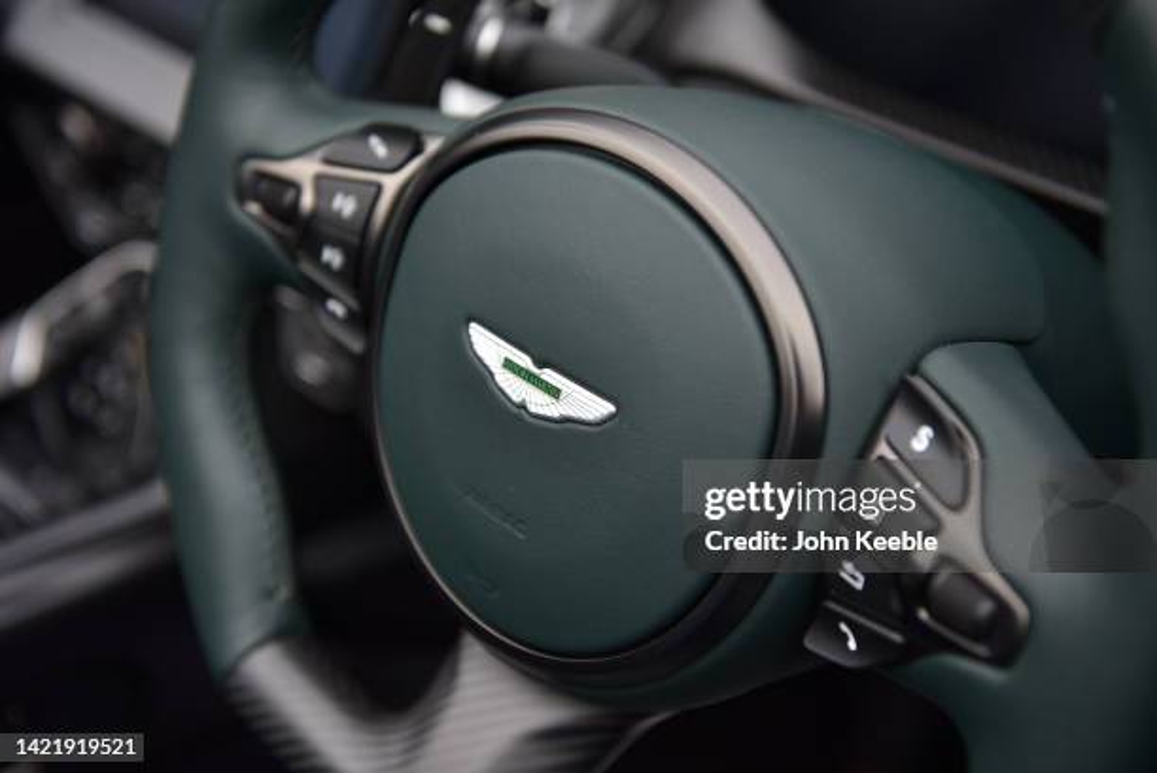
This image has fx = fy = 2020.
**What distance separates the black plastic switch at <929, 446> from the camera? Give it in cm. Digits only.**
54.0

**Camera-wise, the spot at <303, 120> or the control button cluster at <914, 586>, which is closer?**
control button cluster at <914, 586>

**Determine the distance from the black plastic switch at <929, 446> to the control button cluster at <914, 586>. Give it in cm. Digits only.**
3.8

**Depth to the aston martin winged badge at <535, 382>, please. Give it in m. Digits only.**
0.582

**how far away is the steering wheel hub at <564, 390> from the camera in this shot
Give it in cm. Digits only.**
57.6

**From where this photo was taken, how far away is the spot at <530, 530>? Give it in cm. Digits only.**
59.5

